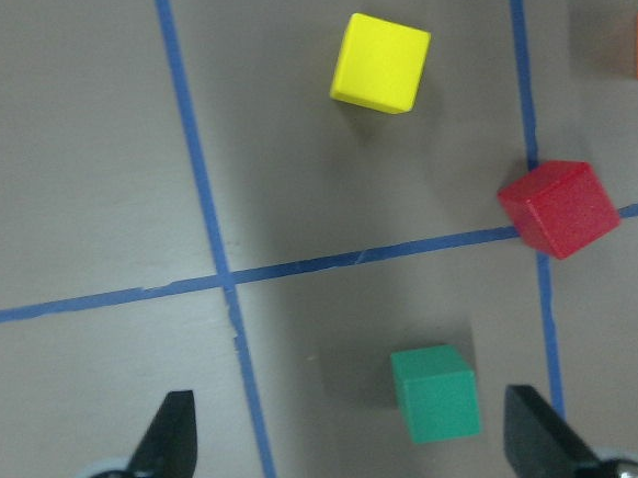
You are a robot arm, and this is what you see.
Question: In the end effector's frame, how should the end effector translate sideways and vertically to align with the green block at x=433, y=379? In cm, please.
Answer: right 7.3 cm, down 7.4 cm

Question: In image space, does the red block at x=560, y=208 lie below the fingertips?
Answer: no

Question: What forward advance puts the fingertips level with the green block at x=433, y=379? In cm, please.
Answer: 18.0 cm

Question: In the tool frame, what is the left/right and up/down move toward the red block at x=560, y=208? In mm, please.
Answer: right 152 mm, up 43 mm

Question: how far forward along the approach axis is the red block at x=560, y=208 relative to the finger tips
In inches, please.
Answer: 7.0 in

